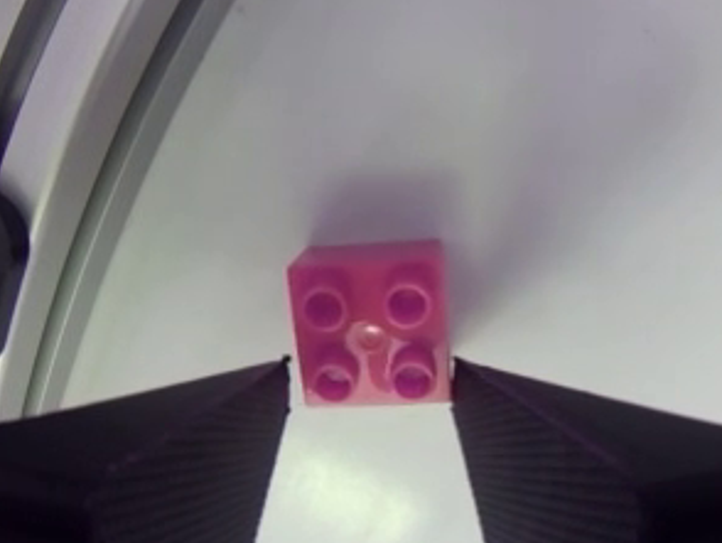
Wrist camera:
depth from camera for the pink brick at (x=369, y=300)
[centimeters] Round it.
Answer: Around 13 cm
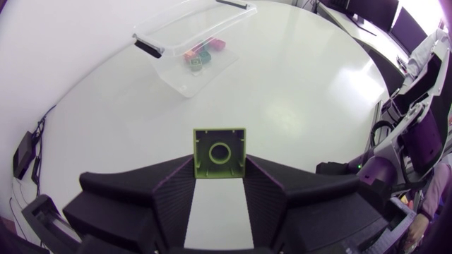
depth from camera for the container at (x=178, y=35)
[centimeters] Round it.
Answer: Around 42 cm
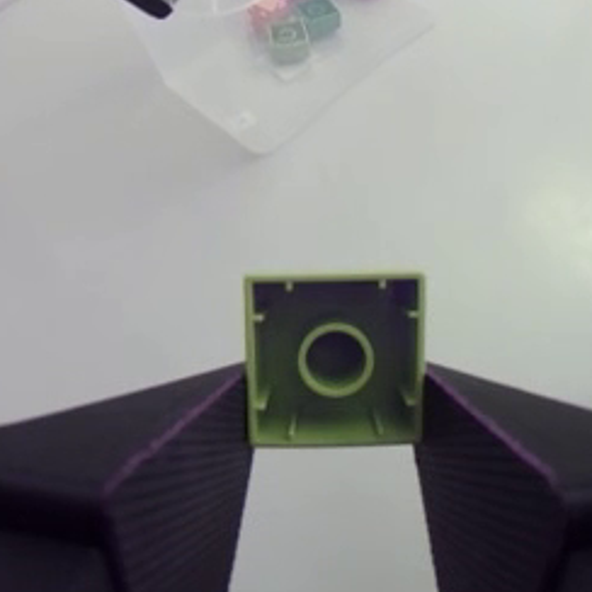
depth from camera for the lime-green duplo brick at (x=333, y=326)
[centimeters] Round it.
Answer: Around 10 cm
